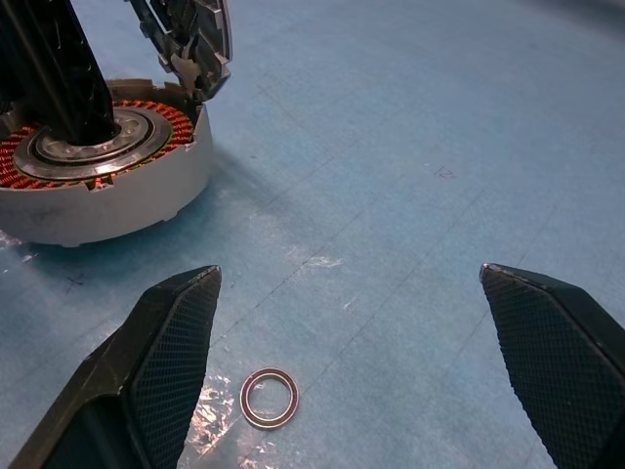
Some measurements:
please estimate depth for the point at (613, 253)
A) 15.5 in B) 8.2 in C) 29.1 in D) 4.4 in
B) 8.2 in
What's the depth to the point at (355, 67)?
A) 47.1 in B) 23.4 in C) 11.6 in D) 5.8 in
C) 11.6 in
What is the distance between the point at (288, 174) and the point at (244, 258), measured point to point?
A) 2.4 in B) 4.1 in
A) 2.4 in
Camera distance of the point at (288, 174)?
A) 4.2 in B) 8.5 in
B) 8.5 in
depth check: the point at (244, 258) vs the point at (590, 392), which is farther
A) the point at (590, 392) B) the point at (244, 258)
B) the point at (244, 258)
how far away is the point at (356, 161) from the camera in this shot
A) 9.0 in B) 5.2 in
A) 9.0 in
Next, the distance between the point at (356, 161) and the point at (613, 253).
A) 5.9 in B) 9.8 in C) 3.6 in
A) 5.9 in
What distance separates the point at (193, 305) from the camera?
A) 3.4 in B) 5.8 in
A) 3.4 in
